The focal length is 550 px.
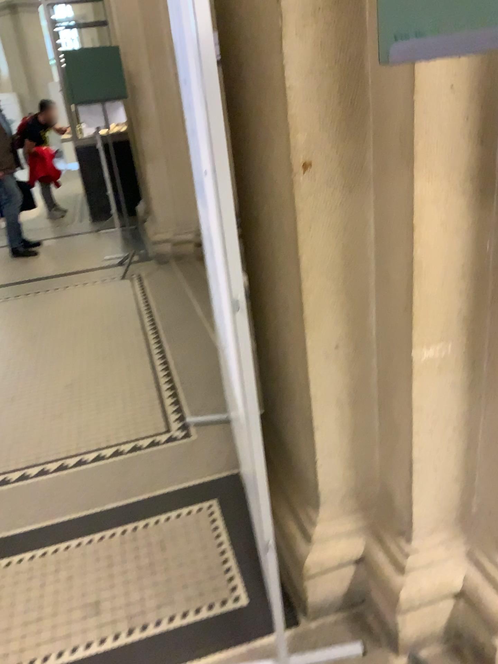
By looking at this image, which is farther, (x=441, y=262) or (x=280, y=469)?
(x=280, y=469)

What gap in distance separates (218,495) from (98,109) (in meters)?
3.56

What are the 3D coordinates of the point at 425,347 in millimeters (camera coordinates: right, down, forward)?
(385, 38, 1215)

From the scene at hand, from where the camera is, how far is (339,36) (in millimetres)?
1108

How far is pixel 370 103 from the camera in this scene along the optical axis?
1.15 metres

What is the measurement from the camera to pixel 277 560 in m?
1.62

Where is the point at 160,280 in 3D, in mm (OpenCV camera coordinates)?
(-752, -421, 4664)

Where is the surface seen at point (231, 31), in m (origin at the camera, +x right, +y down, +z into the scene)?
(-0.05, -0.76, 1.41)

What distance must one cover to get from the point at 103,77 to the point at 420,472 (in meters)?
4.15

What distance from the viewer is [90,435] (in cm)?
261

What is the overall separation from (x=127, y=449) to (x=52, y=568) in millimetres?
665

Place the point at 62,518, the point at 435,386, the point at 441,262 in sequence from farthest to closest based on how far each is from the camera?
the point at 62,518 > the point at 435,386 > the point at 441,262

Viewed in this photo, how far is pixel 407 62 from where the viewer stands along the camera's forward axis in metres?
0.78

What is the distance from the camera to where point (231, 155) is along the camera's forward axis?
1571 mm

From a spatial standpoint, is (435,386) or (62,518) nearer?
(435,386)

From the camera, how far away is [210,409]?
2.70m

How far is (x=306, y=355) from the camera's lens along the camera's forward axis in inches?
54.8

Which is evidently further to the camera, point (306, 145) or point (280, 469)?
point (280, 469)

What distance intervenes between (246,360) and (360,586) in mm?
852

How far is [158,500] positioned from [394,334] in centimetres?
128

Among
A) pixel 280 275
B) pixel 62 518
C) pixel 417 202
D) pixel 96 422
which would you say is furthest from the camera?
pixel 96 422

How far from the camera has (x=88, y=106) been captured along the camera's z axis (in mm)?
4461

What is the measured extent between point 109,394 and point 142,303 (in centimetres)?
133
